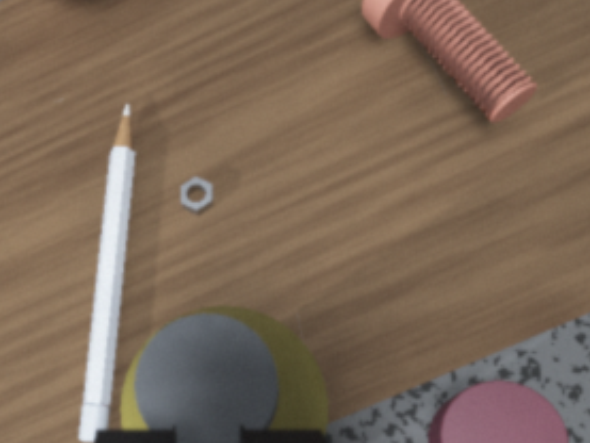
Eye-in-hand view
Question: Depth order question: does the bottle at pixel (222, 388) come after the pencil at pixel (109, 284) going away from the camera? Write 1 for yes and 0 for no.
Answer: 0

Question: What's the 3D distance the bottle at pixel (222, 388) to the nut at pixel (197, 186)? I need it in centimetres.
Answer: 16.3 cm

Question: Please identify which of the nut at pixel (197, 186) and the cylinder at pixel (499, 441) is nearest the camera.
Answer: The cylinder

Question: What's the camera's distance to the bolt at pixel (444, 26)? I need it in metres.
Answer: 0.294 m

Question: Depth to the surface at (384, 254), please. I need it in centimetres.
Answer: 28.9 cm

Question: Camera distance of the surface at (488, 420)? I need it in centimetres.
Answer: 24.4 cm

